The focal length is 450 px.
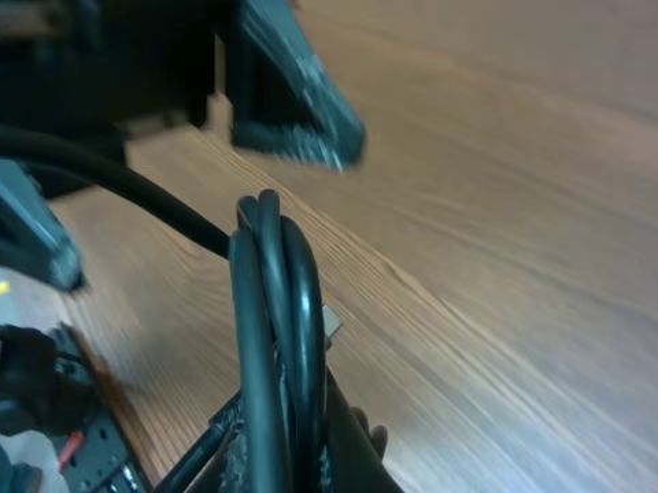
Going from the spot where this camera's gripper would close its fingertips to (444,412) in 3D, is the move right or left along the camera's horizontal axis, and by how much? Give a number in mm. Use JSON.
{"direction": "right", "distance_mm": 118}

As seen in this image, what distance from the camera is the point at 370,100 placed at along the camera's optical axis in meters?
0.760

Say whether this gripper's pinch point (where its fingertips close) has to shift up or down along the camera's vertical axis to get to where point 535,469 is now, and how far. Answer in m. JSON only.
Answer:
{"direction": "down", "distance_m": 0.163}

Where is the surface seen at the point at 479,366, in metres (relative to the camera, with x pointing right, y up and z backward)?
(0.154, -0.123, -0.462)

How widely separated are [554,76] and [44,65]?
27.42 inches

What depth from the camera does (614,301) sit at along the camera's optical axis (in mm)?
468

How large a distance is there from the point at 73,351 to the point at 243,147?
51.6 cm

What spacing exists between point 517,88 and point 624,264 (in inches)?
13.11

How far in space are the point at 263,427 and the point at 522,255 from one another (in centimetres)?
51.7

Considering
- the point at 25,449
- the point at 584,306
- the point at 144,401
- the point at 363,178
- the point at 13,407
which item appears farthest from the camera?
the point at 25,449

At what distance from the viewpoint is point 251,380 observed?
2.69 inches

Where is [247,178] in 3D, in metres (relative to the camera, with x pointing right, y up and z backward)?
(-0.133, 0.111, -0.720)

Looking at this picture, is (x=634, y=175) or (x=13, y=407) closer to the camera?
(x=13, y=407)

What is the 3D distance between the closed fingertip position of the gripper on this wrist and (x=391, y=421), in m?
0.388

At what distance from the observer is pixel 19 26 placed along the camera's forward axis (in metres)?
0.131

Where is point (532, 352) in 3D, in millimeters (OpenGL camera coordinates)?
(206, -108, -458)

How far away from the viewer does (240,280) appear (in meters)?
0.081

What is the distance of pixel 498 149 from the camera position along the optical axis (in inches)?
24.67

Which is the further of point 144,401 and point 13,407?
point 144,401

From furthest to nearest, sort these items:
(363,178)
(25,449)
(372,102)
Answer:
1. (25,449)
2. (372,102)
3. (363,178)

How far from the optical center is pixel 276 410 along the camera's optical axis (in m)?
0.066

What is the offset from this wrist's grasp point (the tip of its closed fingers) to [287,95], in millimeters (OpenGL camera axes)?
(-12, 91, -69)

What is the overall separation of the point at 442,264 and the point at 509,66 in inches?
14.92

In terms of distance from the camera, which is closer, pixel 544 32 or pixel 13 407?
pixel 13 407

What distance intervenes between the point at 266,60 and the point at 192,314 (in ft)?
1.571

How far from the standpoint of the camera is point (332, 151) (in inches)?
6.09

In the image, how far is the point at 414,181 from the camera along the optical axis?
62.9 cm
